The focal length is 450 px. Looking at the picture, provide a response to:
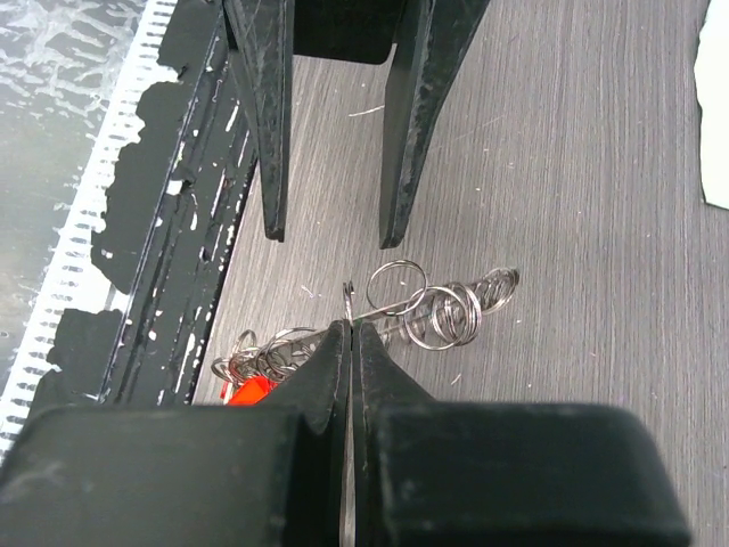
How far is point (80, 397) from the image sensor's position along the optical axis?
30.6cm

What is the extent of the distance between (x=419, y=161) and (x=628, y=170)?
0.958 ft

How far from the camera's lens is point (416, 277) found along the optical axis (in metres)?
0.327

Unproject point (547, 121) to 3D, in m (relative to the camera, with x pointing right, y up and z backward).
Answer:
(0.152, 0.126, -0.357)

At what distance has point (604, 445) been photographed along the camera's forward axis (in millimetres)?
33

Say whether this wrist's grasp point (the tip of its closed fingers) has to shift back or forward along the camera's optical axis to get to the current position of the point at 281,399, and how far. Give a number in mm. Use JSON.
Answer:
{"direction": "back", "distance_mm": 66}

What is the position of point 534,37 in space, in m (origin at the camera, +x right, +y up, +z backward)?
(0.150, 0.205, -0.376)

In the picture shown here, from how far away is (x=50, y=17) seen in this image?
1.246 feet

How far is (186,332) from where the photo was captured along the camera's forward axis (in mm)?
318

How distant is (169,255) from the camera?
331 mm

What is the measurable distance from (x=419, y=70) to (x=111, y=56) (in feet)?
1.175

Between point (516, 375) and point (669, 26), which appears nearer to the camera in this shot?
point (516, 375)

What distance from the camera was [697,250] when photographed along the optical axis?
1.084 ft

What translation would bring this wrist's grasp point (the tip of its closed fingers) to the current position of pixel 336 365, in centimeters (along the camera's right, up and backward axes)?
(-0.3, -0.2, 4.6)

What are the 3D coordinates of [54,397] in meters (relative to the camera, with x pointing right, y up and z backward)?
(-0.210, -0.082, -0.306)

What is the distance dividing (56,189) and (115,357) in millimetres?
142

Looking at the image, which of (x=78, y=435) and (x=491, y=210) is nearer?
(x=78, y=435)

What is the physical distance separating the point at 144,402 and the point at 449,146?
0.293 metres

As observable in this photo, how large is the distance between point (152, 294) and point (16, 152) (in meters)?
0.166

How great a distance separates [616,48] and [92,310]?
467 mm

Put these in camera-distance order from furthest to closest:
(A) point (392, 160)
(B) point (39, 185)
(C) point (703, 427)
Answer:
(B) point (39, 185), (C) point (703, 427), (A) point (392, 160)

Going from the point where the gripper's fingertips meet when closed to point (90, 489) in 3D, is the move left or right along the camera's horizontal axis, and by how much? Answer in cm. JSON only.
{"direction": "left", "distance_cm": 1.6}

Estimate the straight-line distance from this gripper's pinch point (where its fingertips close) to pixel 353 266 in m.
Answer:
0.182

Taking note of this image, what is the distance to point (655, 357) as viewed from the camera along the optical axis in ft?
1.023

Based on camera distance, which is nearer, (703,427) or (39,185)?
(703,427)

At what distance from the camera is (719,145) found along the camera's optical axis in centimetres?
34.7

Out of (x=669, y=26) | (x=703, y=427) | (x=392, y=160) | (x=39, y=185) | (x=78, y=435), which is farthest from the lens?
(x=669, y=26)
